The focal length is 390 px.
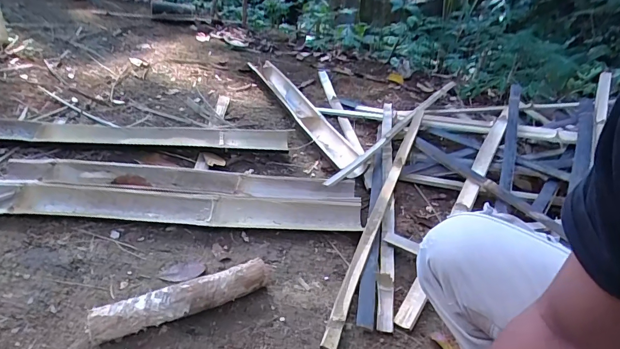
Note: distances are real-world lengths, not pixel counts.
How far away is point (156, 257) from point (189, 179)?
0.804 feet

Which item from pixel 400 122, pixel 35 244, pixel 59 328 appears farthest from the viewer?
pixel 400 122

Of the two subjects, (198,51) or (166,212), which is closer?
(166,212)

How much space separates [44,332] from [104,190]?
13.44 inches

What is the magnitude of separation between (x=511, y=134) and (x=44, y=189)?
1272 mm

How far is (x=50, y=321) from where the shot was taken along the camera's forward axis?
27.77 inches

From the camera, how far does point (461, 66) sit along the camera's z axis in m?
1.990

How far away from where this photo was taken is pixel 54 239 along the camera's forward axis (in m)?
0.848

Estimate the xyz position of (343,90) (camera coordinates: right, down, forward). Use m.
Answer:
(0.139, -0.355, 1.631)

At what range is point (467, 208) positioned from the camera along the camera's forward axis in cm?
98.7

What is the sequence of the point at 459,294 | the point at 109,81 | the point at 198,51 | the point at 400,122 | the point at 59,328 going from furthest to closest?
the point at 198,51, the point at 109,81, the point at 400,122, the point at 59,328, the point at 459,294

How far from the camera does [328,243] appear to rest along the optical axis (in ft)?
3.066

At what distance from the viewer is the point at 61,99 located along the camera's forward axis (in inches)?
53.05

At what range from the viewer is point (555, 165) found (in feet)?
3.614

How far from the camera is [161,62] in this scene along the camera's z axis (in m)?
1.760

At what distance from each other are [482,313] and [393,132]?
87.6cm

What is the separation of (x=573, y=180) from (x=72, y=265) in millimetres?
1224

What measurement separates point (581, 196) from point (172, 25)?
2416mm

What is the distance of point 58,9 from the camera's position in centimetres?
215.7

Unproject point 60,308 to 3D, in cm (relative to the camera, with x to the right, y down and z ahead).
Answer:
(-46.8, 25.1, 72.8)

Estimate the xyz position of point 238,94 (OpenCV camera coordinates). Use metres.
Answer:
(-0.290, -0.321, 1.567)

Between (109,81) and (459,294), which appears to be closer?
(459,294)

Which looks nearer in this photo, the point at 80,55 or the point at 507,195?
the point at 507,195
